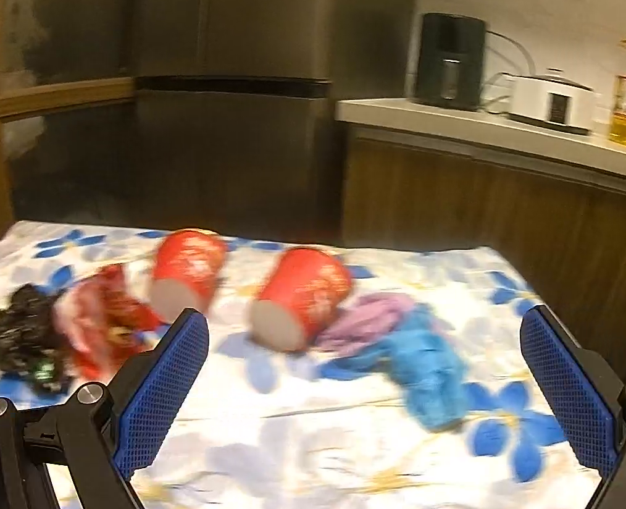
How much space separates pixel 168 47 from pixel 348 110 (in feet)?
1.919

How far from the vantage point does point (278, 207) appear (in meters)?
0.950

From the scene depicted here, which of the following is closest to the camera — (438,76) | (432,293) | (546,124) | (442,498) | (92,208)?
(442,498)

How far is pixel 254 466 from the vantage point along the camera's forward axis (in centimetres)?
20.9

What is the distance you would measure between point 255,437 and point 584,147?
2.646ft

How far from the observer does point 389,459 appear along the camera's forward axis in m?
0.214

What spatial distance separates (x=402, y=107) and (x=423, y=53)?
0.979 ft

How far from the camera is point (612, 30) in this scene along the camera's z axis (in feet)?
2.730

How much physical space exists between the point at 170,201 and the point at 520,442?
1159 millimetres

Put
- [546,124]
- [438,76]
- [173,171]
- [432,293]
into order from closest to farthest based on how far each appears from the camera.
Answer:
[432,293], [546,124], [438,76], [173,171]

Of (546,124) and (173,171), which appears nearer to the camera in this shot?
(546,124)

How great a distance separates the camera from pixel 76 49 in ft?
3.088

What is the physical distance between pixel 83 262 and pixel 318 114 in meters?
0.609

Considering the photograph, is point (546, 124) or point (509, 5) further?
point (509, 5)

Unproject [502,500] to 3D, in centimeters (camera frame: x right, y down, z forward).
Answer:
(10.8, 15.7, 17.8)

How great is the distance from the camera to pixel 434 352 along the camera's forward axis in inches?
10.07

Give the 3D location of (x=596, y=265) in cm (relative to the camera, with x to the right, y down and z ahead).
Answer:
(66.0, 4.7, 71.8)

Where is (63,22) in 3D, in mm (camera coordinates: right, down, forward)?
(-827, -681, 848)

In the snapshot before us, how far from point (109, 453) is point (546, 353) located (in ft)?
0.343

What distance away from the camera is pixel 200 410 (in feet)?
0.805

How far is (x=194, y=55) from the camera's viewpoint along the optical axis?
0.904 m

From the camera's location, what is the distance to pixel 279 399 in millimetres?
260

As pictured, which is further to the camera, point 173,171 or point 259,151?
point 173,171
